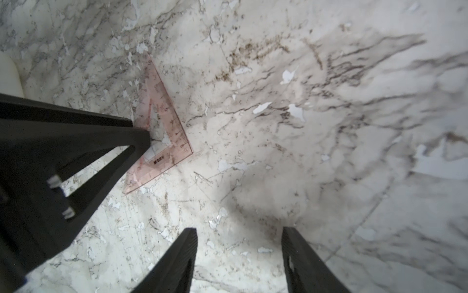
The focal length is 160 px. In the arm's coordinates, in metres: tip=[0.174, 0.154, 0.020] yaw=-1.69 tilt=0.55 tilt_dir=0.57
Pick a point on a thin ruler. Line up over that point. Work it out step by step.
Thin ruler: pixel (155, 107)
Going straight down, the gripper lands at: (245, 224)
Gap right in the image ≈ -0.078 m
Gap up in the image ≈ 0.077 m
Image right, in the arm's axes = (cos(yaw), sin(yaw)) = (cos(-1.69), sin(-1.69)) = (-0.119, -0.993)
Image up, in the arm's axes = (-sin(yaw), cos(yaw)) = (0.993, -0.119)
Move = gap right × image right + gap up × image up = -0.078 × (-0.119, -0.993) + 0.077 × (0.993, -0.119) = (0.086, 0.068) m
Goal = tip + move = (0.174, 0.154) + (0.086, 0.068) = (0.260, 0.222) m
Length of the move = √(0.086² + 0.068²) = 0.110 m
Lined up to begin with (within 0.02 m)? 0.110 ≥ 0.02, so no
